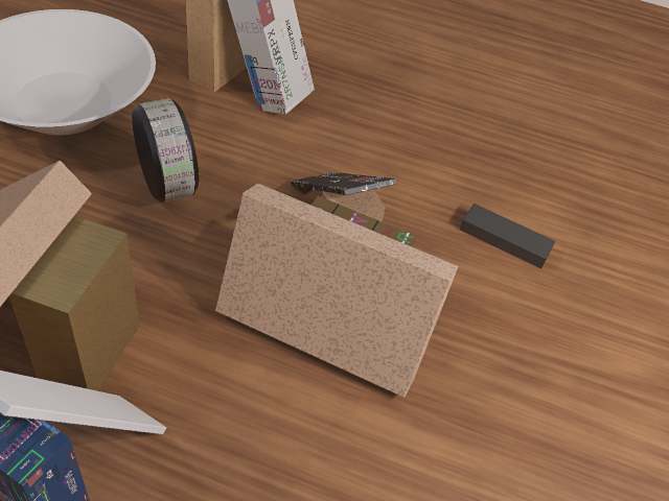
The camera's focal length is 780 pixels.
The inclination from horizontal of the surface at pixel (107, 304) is 90 deg.
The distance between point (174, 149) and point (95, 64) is 0.21 meters.
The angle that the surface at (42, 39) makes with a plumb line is 43 deg.
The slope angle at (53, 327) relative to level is 90 deg.
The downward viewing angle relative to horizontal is 49 deg.
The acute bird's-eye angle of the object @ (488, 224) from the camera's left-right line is 30 deg.
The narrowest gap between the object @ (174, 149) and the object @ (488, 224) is 0.23 meters.
